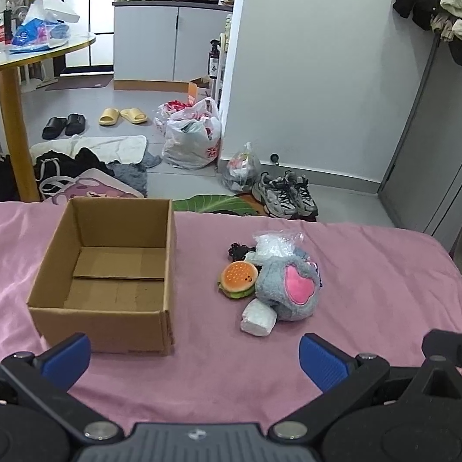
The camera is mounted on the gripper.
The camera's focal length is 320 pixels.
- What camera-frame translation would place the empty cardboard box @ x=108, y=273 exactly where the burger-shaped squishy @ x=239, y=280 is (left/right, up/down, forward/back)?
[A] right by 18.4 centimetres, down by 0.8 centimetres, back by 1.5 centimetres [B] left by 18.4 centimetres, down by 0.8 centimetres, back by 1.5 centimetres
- [A]
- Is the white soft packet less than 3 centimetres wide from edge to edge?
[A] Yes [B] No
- [B]
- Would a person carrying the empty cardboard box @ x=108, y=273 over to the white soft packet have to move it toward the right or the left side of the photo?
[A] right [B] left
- [A]
